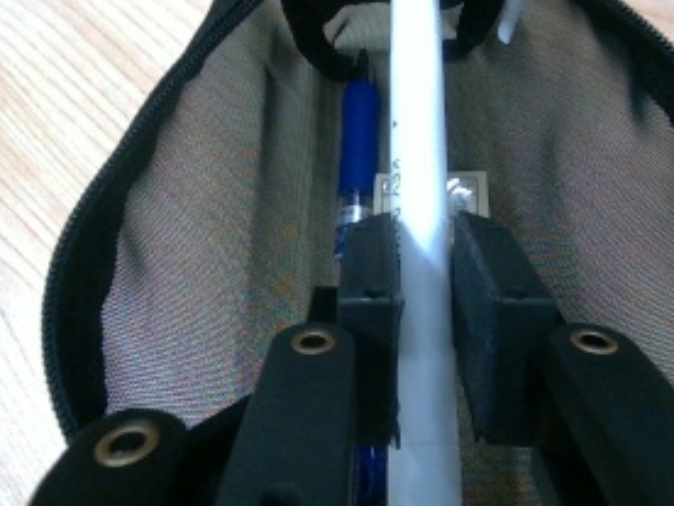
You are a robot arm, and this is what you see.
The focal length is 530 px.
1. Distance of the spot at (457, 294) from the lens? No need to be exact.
0.09 m
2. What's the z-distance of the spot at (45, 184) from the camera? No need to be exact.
0.18 m
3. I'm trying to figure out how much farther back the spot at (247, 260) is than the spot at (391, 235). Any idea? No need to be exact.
0.07 m
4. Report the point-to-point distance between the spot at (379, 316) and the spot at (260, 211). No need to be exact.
0.10 m
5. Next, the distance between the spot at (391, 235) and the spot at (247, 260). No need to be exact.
0.08 m
